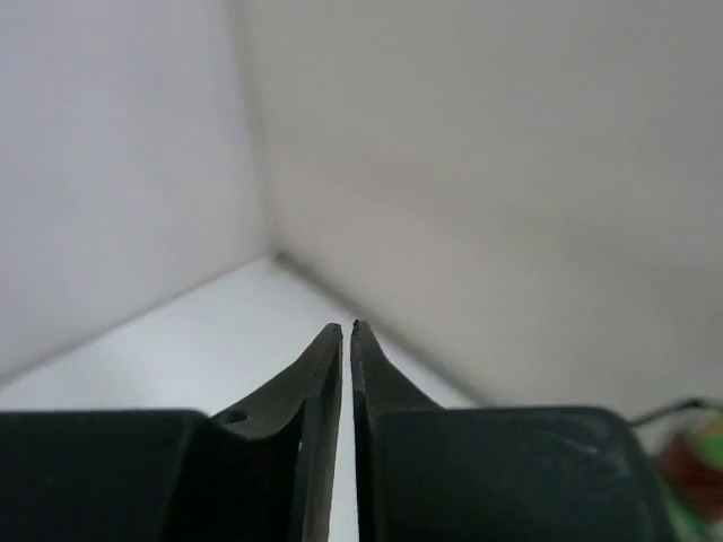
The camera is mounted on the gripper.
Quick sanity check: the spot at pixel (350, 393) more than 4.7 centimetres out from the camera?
yep
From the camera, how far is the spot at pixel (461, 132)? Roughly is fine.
It's 47 centimetres away.
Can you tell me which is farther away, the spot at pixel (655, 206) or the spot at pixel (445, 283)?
Looks like the spot at pixel (445, 283).
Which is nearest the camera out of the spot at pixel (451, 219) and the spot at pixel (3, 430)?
Closer: the spot at pixel (3, 430)
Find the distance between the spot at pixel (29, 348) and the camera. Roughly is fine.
It's 63 centimetres away.
